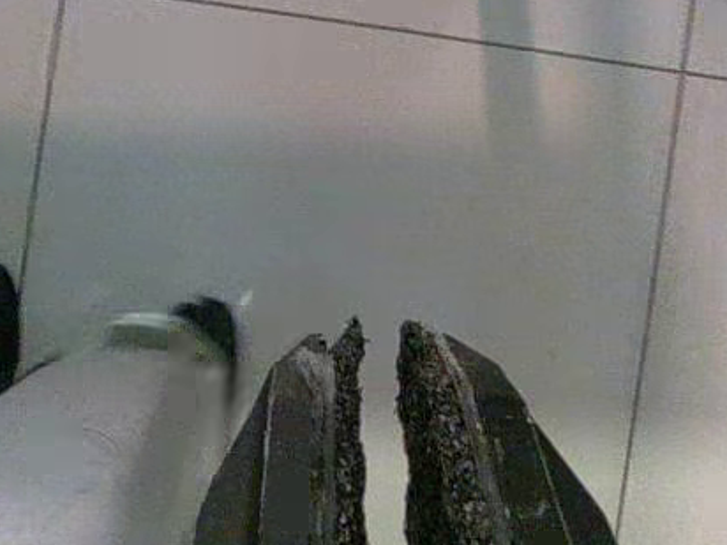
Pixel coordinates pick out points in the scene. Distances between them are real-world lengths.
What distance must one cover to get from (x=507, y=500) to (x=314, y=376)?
2.8cm

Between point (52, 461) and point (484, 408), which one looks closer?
point (484, 408)

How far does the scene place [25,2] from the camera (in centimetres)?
64.6

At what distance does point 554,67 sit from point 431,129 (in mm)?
133

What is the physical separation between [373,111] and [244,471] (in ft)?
2.036

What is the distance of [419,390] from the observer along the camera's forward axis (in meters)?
0.097

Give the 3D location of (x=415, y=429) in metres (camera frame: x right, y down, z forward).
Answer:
(0.007, 0.020, 0.093)

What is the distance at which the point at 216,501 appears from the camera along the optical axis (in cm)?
7.9

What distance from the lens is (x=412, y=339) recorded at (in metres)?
0.107

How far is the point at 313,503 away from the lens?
73mm

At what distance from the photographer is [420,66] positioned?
2.226 ft

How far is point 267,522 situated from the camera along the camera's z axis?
0.071m

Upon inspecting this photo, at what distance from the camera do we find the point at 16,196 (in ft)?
2.119

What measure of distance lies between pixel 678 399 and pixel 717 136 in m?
0.255

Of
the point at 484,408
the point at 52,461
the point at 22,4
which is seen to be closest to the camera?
the point at 484,408

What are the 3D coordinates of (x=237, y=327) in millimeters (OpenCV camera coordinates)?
(-118, 50, 659)

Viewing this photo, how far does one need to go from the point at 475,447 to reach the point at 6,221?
66.5 centimetres

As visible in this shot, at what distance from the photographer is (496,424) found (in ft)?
0.282

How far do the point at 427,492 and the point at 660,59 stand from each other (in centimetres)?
71.4

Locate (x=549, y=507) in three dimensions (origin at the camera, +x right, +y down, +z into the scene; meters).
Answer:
(0.019, 0.024, 0.076)

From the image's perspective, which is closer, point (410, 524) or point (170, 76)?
point (410, 524)

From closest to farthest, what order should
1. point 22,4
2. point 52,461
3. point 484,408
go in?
point 484,408
point 52,461
point 22,4
